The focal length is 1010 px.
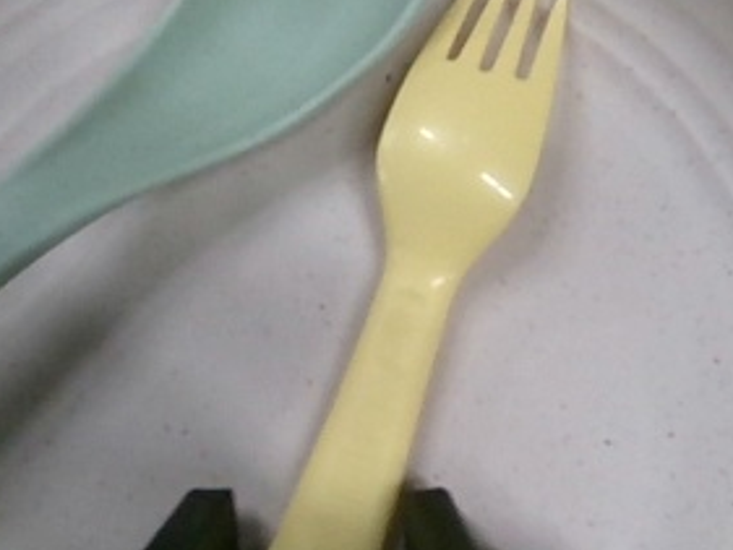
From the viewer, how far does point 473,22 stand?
171mm

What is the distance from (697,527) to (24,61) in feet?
0.445

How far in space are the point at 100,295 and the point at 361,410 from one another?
49 mm

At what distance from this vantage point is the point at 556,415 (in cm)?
16.4

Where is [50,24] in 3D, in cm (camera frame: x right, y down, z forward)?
(-5.5, -4.4, 17.5)

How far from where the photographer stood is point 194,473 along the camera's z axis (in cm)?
16.4

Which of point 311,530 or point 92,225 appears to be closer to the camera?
point 311,530

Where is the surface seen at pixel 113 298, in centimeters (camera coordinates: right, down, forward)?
(-4.2, 0.4, 17.0)

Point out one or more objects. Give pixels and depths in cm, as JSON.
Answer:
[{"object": "plate", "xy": [723, 350], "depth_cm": 16.3}, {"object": "fork", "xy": [452, 194], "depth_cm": 16.0}, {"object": "spoon", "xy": [123, 144], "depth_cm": 16.0}]

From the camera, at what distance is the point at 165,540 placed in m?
0.142

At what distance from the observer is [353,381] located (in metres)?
0.159

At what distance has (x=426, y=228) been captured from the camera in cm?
16.2

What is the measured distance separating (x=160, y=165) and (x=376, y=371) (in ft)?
0.155

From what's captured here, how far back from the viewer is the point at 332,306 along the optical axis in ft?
0.556

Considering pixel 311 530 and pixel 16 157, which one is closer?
pixel 311 530

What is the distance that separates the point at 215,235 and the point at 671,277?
0.077m

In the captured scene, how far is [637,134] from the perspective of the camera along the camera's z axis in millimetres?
172
